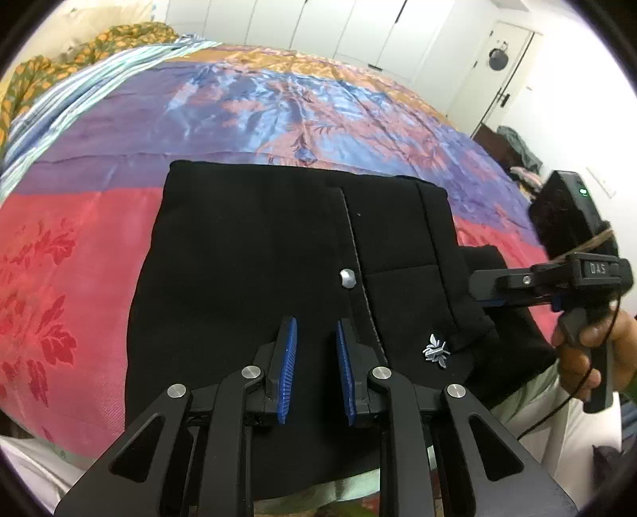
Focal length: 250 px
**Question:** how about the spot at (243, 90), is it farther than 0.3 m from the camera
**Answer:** yes

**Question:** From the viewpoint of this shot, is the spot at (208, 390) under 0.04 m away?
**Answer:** no

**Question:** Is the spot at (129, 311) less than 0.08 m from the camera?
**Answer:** no

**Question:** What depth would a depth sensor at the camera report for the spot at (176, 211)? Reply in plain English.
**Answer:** Around 0.174 m.

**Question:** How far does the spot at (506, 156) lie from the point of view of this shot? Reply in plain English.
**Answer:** Close to 1.337 m.

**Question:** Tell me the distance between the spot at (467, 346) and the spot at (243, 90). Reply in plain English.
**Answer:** 0.547 m or so.

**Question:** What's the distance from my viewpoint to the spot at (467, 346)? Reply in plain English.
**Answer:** About 0.151 m.

